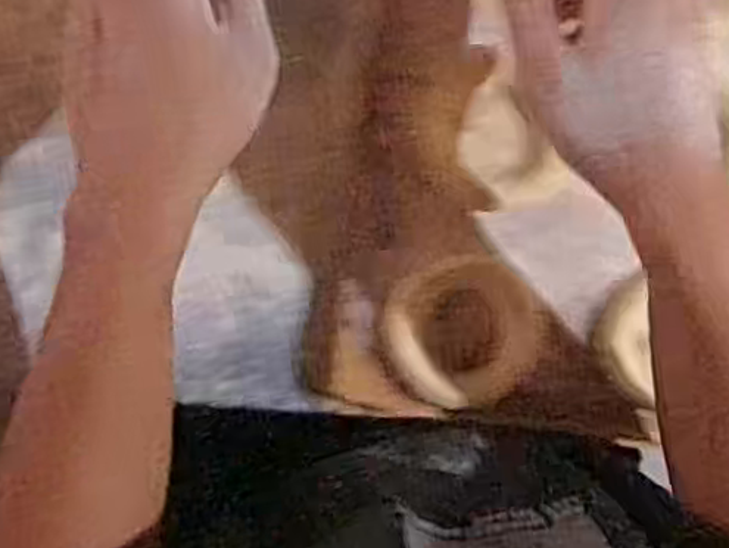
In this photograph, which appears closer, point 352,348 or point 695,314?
point 695,314

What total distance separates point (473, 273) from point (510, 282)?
0.068ft

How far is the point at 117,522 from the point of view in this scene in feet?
1.286

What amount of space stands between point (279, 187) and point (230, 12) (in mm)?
130

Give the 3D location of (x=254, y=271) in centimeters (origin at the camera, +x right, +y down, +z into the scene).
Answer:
(-5.7, -0.1, 51.3)

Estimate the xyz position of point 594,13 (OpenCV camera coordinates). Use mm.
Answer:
(86, -97, 352)

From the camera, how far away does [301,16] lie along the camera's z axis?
501 millimetres

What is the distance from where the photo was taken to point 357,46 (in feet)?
1.635

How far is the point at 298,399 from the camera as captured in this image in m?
0.518

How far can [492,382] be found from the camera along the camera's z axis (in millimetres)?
494

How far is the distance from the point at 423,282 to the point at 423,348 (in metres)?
0.034

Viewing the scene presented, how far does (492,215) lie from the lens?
0.495 metres

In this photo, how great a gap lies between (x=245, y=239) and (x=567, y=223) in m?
0.169

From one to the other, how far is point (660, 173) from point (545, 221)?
0.496 feet

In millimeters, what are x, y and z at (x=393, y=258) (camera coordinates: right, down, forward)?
(16, -8, 497)

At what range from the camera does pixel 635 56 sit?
345 millimetres

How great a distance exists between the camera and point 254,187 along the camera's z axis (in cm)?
50.7

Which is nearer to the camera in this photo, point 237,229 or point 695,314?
point 695,314

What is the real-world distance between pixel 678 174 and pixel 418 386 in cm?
19.4

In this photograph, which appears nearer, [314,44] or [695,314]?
[695,314]

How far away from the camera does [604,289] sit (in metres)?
0.498
